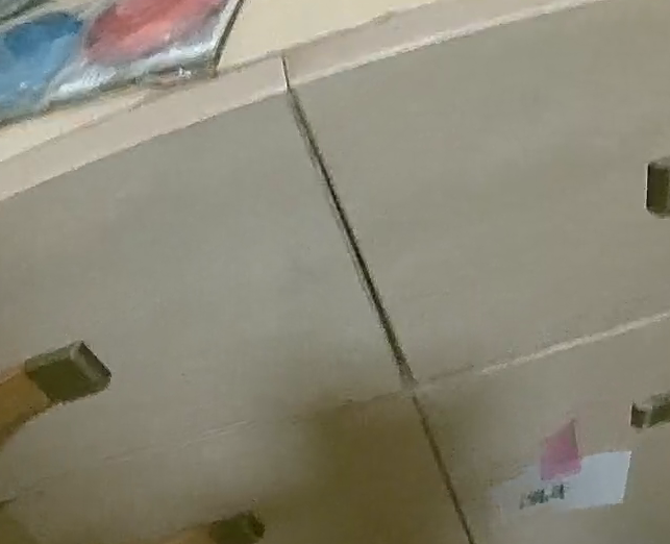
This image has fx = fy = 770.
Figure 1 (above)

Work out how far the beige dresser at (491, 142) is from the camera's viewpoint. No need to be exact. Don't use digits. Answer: twenty-three centimetres
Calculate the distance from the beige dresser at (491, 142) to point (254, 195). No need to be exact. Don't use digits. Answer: seven centimetres
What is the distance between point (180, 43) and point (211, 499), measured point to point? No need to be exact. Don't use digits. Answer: twenty-two centimetres
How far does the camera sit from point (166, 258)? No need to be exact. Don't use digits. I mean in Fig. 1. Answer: twenty-four centimetres
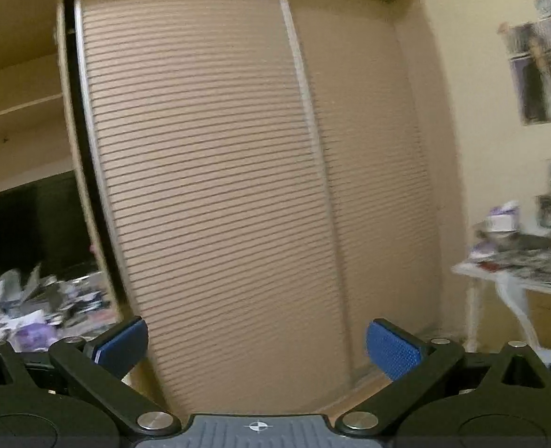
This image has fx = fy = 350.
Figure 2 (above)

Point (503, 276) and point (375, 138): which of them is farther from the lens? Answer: point (375, 138)
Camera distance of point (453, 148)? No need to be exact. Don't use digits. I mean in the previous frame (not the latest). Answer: twenty-two centimetres
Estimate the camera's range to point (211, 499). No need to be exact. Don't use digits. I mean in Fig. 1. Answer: thirty-six centimetres
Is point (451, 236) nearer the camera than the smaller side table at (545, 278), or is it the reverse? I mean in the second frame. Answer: the smaller side table at (545, 278)
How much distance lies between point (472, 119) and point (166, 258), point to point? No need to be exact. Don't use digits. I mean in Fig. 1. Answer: ten centimetres
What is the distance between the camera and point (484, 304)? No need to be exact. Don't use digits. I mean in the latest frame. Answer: one hundred thirty-seven centimetres
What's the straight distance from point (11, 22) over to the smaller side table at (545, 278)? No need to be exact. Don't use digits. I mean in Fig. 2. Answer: one hundred ninety-eight centimetres
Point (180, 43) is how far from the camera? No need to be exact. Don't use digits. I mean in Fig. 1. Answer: twenty-two centimetres
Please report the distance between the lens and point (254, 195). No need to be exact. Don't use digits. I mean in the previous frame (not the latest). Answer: twenty-three centimetres
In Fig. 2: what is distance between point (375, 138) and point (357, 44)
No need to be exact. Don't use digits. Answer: forty-two centimetres
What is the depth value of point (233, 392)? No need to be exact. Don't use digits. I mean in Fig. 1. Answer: thirty centimetres
